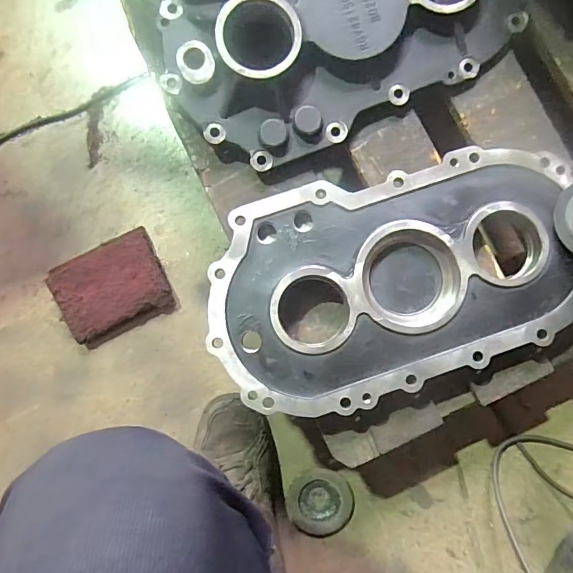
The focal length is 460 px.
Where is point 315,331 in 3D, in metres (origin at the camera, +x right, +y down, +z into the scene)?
(0.032, 0.050, 0.510)

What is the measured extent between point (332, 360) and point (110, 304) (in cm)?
34.6

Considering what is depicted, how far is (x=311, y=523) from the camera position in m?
0.625

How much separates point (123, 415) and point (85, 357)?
0.098 m

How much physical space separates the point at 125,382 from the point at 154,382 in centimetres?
4.0

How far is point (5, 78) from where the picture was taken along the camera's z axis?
2.197 feet

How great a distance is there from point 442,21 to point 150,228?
0.455m

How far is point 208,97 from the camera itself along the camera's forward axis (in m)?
0.488

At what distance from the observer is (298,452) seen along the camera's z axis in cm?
64.1

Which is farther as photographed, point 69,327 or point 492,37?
point 69,327

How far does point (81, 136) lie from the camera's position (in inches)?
26.80

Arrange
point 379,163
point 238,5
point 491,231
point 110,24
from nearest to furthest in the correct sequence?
point 238,5 < point 379,163 < point 491,231 < point 110,24

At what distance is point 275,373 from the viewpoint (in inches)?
18.31

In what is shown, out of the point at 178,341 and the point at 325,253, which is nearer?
the point at 325,253

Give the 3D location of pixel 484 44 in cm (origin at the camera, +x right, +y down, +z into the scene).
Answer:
(22.0, -26.9, 49.8)

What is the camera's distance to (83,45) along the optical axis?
27.91 inches

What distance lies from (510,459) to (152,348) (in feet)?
1.699

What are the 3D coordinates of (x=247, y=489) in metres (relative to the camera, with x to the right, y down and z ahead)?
(-0.048, 0.250, 0.570)

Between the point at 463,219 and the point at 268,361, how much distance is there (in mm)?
250

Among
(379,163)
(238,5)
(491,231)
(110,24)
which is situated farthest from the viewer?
(110,24)

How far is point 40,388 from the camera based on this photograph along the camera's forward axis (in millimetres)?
670

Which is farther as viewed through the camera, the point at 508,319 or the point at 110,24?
the point at 110,24

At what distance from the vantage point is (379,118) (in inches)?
20.04
